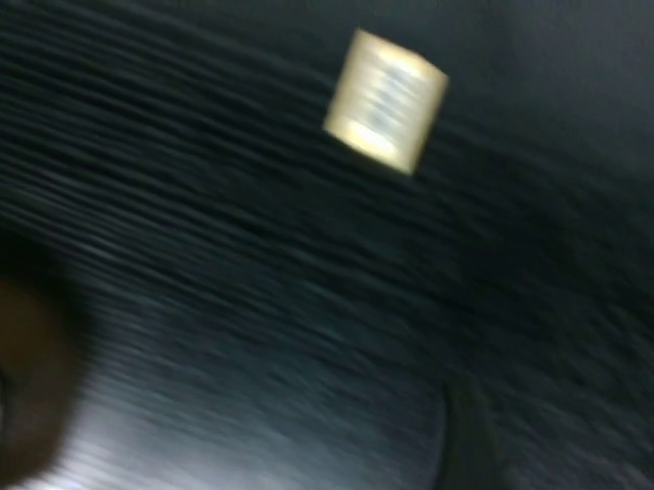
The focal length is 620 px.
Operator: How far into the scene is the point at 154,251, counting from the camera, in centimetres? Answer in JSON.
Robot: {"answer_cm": 22.8}
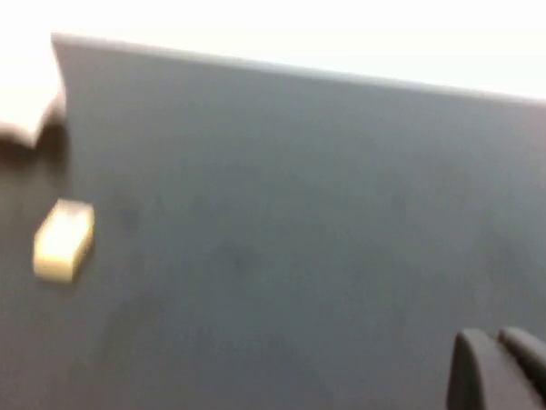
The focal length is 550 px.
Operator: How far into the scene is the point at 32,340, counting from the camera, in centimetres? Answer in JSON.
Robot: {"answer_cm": 25.8}
